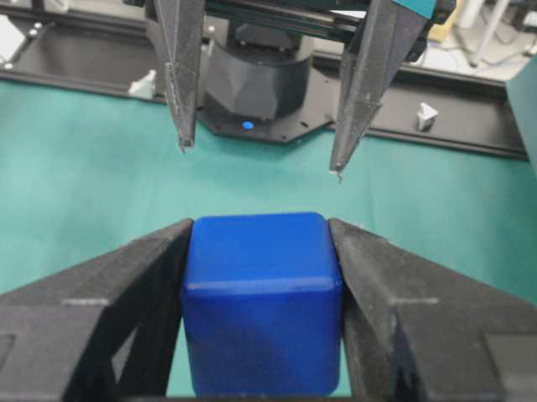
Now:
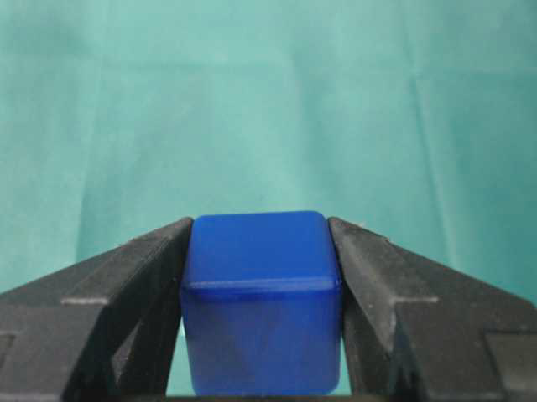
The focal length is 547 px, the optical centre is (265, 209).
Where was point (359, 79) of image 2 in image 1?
hidden
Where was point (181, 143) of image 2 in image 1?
hidden
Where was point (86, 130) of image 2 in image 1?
hidden
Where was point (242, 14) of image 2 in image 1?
hidden
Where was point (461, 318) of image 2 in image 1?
on the gripper
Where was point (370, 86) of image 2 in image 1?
hidden
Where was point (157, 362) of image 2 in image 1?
on the gripper
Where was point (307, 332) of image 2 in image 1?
moved
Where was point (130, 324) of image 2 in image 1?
on the gripper
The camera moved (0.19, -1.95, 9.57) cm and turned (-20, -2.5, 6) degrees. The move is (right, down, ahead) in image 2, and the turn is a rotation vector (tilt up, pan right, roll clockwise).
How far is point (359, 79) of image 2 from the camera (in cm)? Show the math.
In image 1: hidden, so can't triangulate
Depth ≈ 42.0 cm
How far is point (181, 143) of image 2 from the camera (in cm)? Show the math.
In image 1: hidden, so can't triangulate
Depth ≈ 38.3 cm
